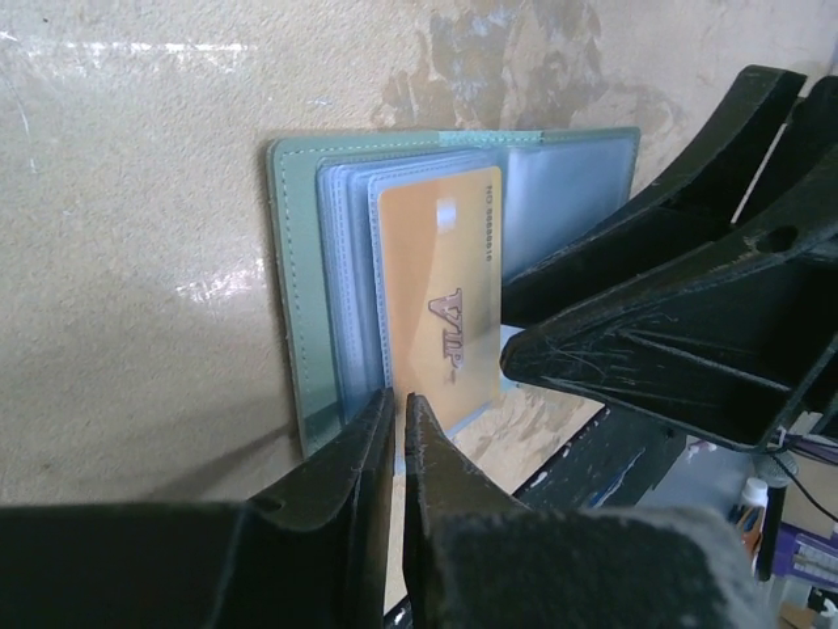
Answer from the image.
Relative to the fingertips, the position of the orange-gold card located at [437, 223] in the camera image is higher.
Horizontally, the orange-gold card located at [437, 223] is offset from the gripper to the right.
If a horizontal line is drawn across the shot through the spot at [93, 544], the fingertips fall above it.
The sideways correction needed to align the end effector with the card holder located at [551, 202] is 54 millimetres to the right.
